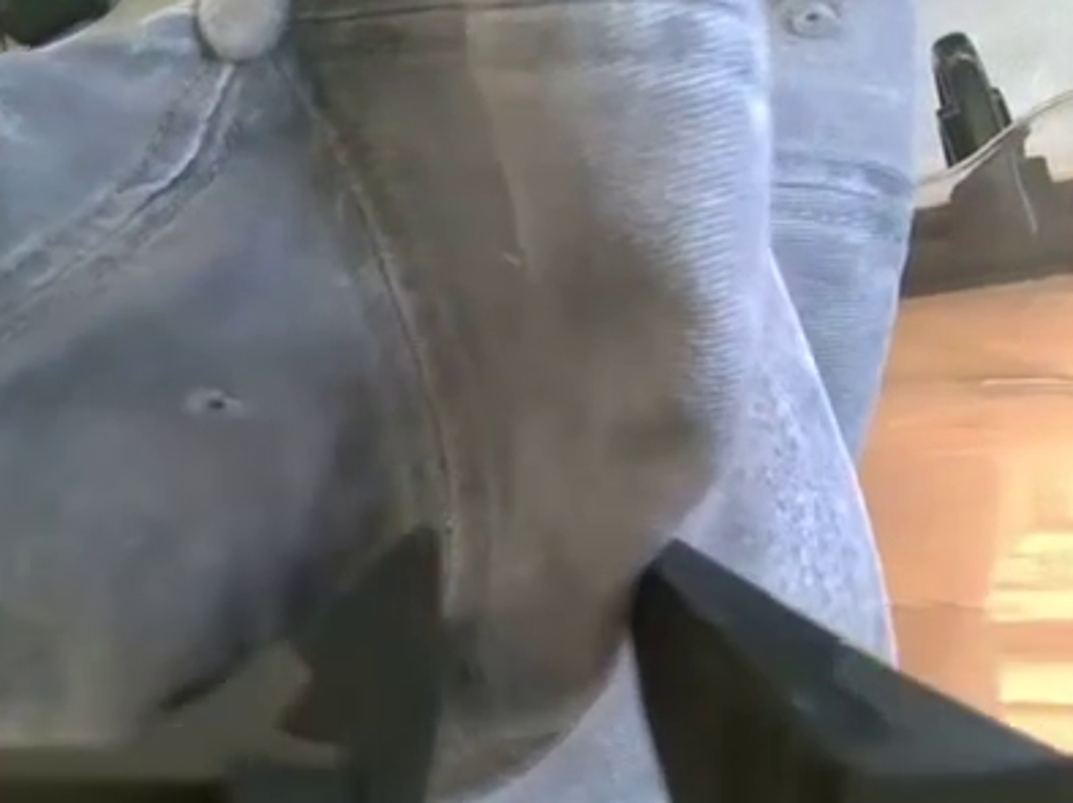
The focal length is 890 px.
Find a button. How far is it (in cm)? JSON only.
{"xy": [243, 1], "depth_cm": 9.6}
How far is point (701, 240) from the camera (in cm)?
9.0
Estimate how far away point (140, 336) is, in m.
0.096
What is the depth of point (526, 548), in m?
0.099
